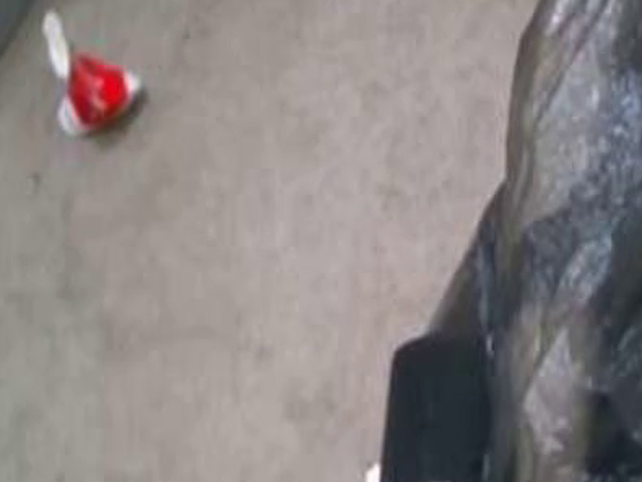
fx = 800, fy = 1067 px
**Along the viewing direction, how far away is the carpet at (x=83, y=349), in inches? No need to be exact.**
30 inches.

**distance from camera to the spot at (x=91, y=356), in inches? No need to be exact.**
30 inches.

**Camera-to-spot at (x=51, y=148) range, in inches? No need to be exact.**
38 inches.

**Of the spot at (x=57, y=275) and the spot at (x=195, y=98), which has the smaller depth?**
The spot at (x=57, y=275).

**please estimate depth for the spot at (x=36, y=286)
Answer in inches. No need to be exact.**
33 inches.

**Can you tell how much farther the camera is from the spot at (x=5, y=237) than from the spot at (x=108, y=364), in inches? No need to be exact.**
5 inches.

